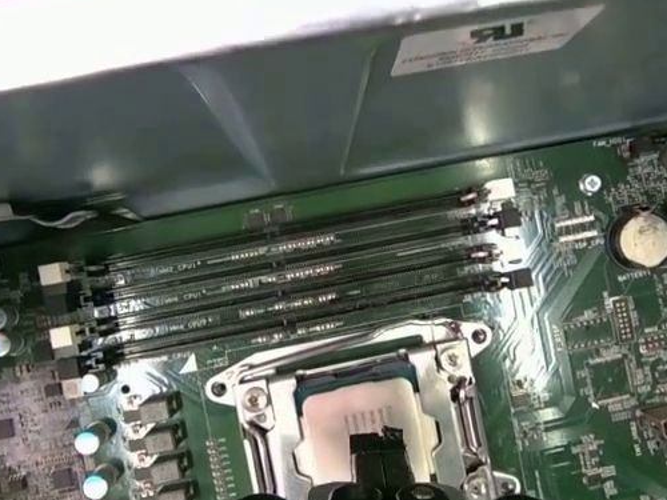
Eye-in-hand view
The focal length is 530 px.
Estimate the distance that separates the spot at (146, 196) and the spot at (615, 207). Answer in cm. 16.6 centimetres.
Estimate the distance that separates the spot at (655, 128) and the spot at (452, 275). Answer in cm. 9.4 centimetres.
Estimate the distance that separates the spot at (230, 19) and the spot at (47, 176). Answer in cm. 10.0 centimetres.
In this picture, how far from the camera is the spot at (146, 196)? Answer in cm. 16.6 centimetres.
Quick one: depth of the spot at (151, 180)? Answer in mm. 145 millimetres.
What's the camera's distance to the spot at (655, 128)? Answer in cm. 19.2 centimetres.
